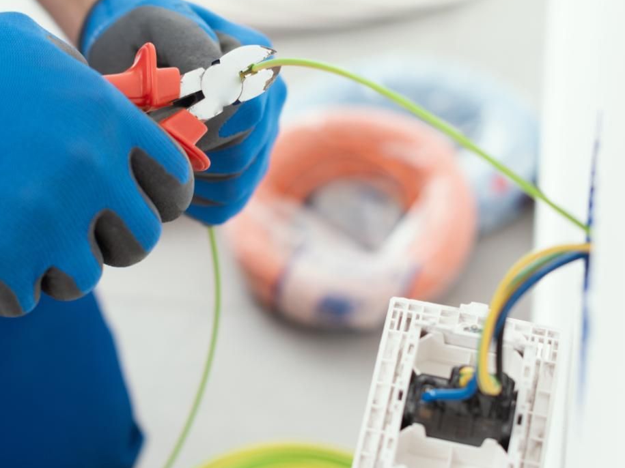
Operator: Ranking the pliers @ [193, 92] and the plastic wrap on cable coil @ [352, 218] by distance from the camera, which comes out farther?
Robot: The plastic wrap on cable coil.
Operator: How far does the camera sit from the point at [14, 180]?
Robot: Around 2.6 ft.
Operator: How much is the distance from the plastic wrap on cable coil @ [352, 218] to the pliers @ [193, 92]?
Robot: Around 1.8 ft.
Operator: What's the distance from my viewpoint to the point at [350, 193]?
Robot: Around 4.5 ft.
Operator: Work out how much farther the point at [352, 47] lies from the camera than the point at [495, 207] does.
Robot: Around 0.8 ft.
